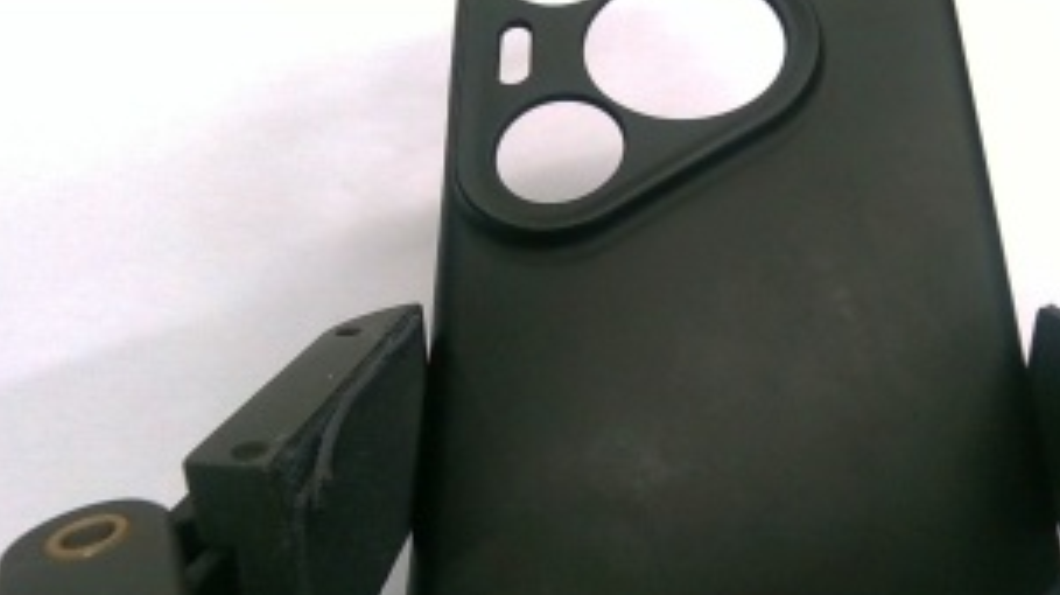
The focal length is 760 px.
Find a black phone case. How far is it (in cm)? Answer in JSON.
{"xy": [736, 568], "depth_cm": 7.4}
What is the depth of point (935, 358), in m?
0.082
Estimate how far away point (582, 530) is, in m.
0.076
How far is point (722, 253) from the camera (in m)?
0.087
